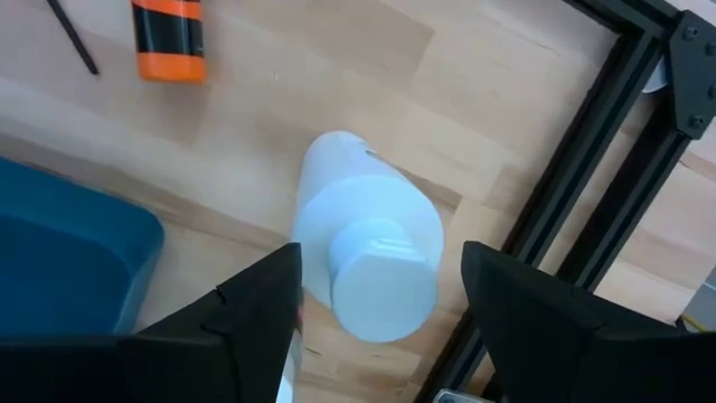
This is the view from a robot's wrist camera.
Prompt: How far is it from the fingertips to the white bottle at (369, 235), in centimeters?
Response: Distance is 1.6cm.

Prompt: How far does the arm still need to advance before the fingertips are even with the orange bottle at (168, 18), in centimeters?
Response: Roughly 10.8cm ahead of the tips.

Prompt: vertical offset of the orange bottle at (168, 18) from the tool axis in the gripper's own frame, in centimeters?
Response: The gripper should go 7.6cm up.

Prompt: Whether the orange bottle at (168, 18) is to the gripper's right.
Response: no

